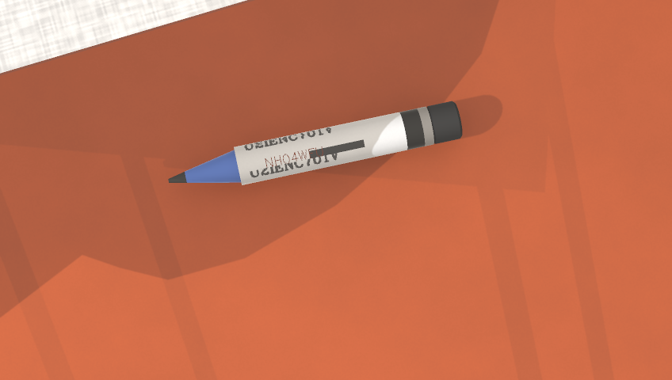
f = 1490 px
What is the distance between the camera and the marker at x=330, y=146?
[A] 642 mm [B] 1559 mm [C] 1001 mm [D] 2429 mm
[A] 642 mm
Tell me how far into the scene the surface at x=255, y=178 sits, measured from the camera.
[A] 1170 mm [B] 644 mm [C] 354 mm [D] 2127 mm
[B] 644 mm
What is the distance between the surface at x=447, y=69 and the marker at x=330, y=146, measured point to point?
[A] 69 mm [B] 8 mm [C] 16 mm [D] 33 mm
[A] 69 mm
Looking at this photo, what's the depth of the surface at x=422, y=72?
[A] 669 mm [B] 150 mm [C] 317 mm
[A] 669 mm
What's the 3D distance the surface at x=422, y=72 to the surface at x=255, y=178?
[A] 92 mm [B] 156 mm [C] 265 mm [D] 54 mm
[A] 92 mm
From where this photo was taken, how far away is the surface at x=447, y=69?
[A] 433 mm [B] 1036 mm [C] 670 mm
[C] 670 mm
